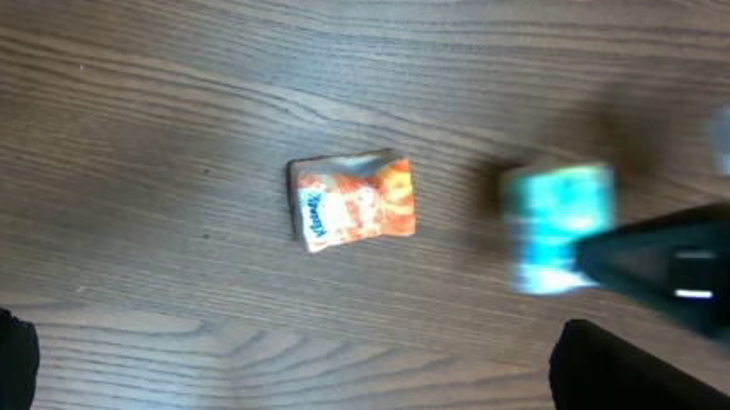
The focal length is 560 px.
(1) How much distance separates the camera from the small orange packet at x=351, y=190?
a: 7 centimetres
b: 34 centimetres
c: 3 centimetres
d: 16 centimetres
Solution: b
(2) Would the gripper have to move left or right to meet the small orange packet at x=351, y=190?
a: right
b: left
Solution: a
(3) Tool tip moves 10 centimetres along its heading. Still short of the green packet at x=556, y=197 afterwards?
a: Yes
b: No
Solution: a
(4) Exercise: find the lateral displacement from the fingertips to the green packet at x=556, y=197.
a: left: 16 centimetres
b: right: 16 centimetres
Solution: b
